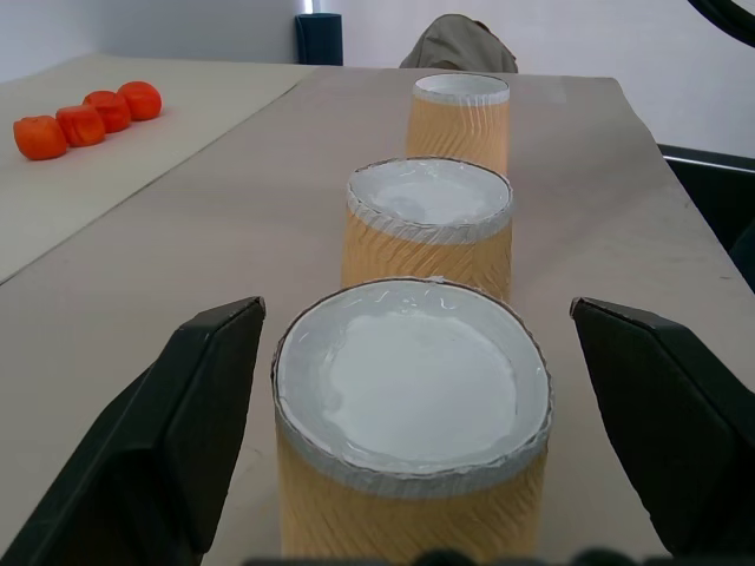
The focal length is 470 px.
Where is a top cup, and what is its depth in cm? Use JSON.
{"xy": [460, 111], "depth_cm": 23.7}
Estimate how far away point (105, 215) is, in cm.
31.5
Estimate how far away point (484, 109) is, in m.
0.238
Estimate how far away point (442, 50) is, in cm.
112.2
